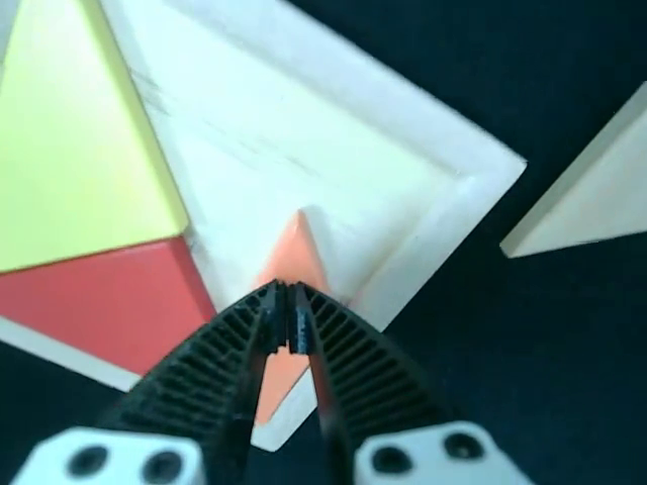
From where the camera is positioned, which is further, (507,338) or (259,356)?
(507,338)

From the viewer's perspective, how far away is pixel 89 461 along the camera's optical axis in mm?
74

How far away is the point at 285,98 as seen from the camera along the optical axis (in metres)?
0.104

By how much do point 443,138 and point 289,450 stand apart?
12.0cm

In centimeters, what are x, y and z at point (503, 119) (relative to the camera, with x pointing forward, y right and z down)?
(10.6, 4.3, -2.7)

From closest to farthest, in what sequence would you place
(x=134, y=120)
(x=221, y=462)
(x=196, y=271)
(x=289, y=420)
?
(x=221, y=462), (x=134, y=120), (x=196, y=271), (x=289, y=420)

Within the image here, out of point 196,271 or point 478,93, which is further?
point 196,271

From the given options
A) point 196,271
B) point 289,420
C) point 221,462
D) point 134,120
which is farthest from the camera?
point 289,420

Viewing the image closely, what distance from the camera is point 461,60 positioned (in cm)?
10.1

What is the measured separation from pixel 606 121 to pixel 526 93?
0.067 feet

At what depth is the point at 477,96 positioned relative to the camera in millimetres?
104

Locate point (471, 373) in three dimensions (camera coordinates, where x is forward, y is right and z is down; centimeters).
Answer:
(14.3, 4.8, 4.3)

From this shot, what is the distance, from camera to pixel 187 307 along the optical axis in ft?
0.419

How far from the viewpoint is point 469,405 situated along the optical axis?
14.9 centimetres

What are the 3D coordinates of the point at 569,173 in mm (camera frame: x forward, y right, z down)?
(109, 60, -15)

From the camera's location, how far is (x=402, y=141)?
10.8 cm

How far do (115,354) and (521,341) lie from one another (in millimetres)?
120

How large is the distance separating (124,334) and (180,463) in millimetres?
69

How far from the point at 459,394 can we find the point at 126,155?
0.395ft

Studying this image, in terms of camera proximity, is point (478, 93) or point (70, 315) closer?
point (478, 93)

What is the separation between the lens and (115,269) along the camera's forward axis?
121 mm

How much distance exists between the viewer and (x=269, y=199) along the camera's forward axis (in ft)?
0.381

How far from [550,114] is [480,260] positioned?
4.0 cm
